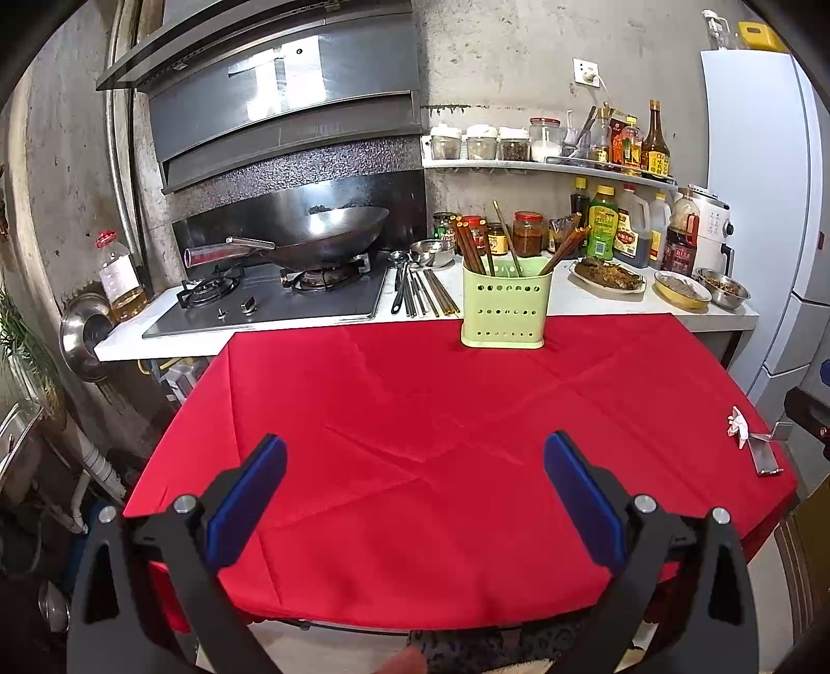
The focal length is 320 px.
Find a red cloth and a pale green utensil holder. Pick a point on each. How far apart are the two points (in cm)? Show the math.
Red cloth: pixel (416, 508), depth ≈ 30.4 cm
Pale green utensil holder: pixel (506, 307), depth ≈ 48.2 cm
Offset in the image plane ≈ 27.0 cm
Depth offset = 48.2 − 30.4 = 17.8 cm
Straight-line distance = √(offset in the image plane² + depth offset²) = √(27.0² + 17.8²) = 32.3 cm
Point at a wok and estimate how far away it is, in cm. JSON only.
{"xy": [327, 239], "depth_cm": 61.0}
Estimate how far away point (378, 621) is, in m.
0.204
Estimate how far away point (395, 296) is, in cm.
72.3
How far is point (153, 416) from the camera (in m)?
0.965
